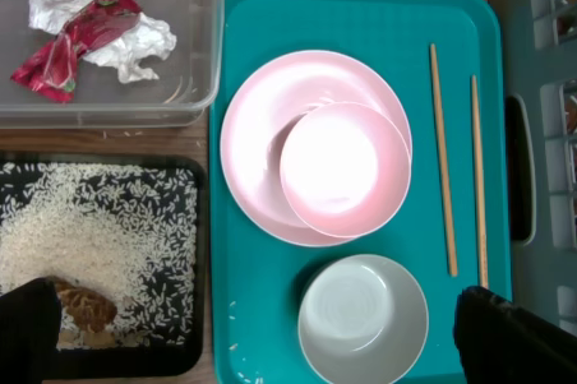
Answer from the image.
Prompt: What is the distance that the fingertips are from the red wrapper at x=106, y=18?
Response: 0.291 meters

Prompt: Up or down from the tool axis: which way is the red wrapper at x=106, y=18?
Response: Up

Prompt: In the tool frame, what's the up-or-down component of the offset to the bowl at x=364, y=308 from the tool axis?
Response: Down: 0.243 meters

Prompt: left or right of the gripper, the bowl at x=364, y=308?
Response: Right

